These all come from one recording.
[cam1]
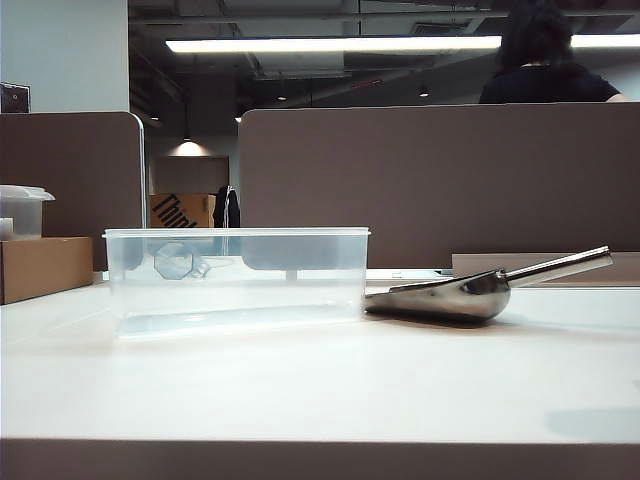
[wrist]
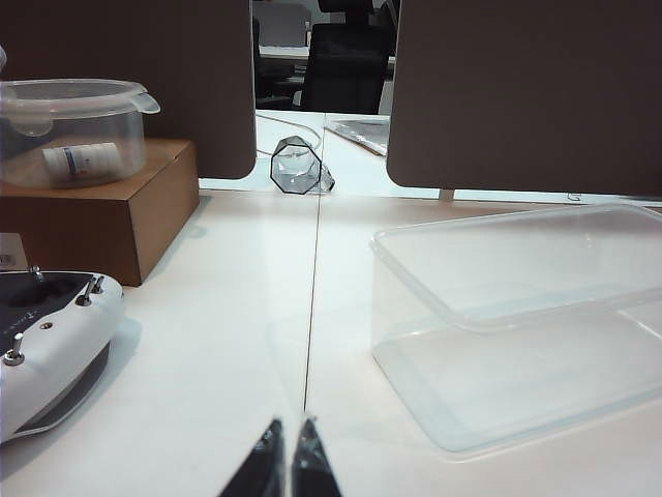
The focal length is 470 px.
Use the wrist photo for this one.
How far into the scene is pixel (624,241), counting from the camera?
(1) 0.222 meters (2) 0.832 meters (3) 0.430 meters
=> 3
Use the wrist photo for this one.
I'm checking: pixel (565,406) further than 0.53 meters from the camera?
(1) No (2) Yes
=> 1
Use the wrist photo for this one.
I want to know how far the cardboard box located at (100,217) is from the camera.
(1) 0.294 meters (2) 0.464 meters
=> 2
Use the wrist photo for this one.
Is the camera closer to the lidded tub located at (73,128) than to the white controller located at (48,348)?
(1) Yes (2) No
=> 2
